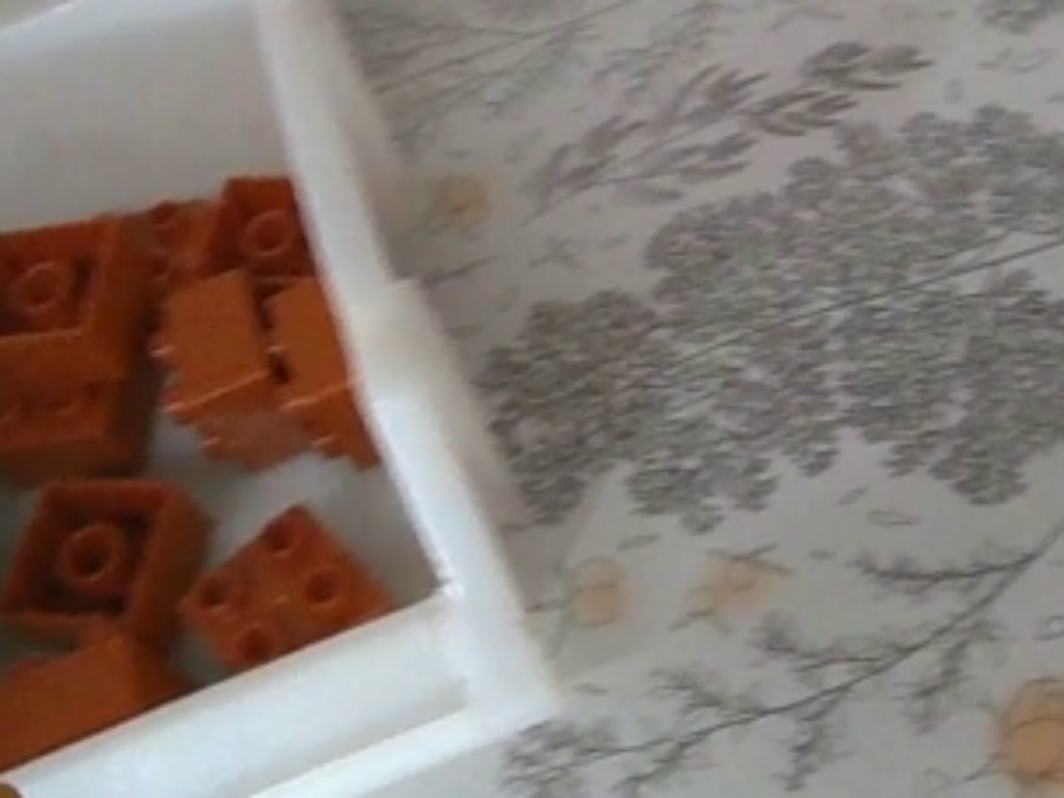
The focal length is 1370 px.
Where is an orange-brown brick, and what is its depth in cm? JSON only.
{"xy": [288, 593], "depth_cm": 27.0}
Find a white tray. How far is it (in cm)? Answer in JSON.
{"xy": [187, 71], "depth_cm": 31.6}
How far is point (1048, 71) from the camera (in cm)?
33.9
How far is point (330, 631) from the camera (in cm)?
26.6
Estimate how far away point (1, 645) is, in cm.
28.1
